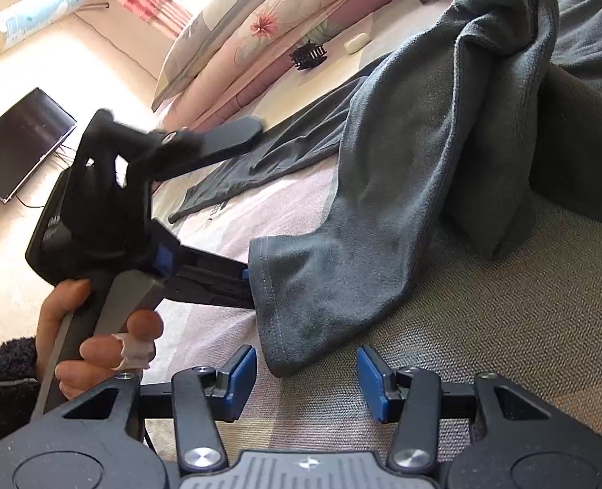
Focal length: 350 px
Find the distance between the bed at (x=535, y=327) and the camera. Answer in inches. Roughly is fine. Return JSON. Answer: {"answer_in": 4}
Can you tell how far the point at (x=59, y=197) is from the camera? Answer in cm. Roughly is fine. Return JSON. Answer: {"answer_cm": 20}
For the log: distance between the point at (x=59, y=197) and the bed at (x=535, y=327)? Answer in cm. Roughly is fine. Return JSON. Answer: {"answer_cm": 27}
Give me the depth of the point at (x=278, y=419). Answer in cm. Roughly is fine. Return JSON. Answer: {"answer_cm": 18}
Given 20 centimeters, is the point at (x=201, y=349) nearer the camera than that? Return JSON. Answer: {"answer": false}
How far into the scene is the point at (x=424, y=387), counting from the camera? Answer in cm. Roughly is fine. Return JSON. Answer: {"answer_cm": 8}
